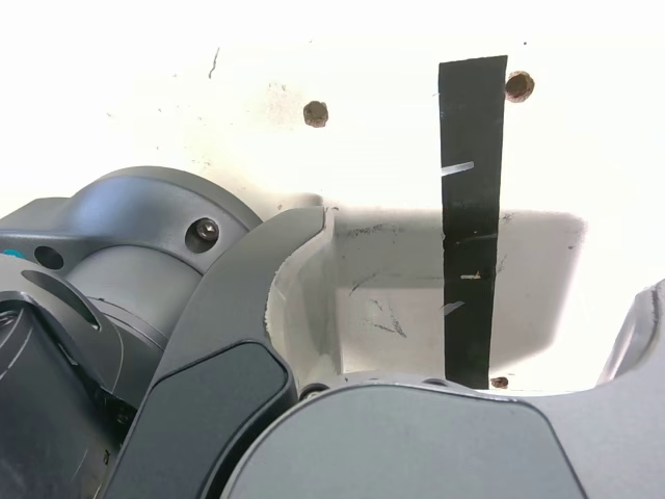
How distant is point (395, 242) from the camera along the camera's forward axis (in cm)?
16.3

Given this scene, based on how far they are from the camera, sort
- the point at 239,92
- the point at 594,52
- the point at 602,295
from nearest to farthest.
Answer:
the point at 594,52, the point at 239,92, the point at 602,295

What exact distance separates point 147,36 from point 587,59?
0.139m

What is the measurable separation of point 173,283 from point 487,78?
12.6 cm

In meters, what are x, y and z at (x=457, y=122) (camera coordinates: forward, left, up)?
(0.134, -0.043, 0.042)

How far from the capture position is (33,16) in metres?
0.136

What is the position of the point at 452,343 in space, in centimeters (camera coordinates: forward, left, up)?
(18.7, -5.7, -4.3)

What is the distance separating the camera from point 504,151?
0.449ft

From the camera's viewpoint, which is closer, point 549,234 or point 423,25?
point 423,25

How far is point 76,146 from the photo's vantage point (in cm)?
16.1

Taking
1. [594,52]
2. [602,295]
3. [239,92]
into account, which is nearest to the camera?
[594,52]

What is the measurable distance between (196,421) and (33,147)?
0.157 m

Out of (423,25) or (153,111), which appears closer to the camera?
(423,25)

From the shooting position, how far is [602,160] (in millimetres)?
134

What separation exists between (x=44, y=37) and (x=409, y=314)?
17.5 centimetres

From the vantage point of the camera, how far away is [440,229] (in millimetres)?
156

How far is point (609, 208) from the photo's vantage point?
14.2 cm

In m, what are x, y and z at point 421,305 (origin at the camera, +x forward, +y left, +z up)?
(0.178, -0.040, -0.024)

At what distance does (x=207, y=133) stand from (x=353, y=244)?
71 millimetres

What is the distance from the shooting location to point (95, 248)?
0.152 metres

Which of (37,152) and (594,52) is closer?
(594,52)

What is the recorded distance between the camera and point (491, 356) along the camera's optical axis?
0.616 feet

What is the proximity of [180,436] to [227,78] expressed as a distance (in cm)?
11.6
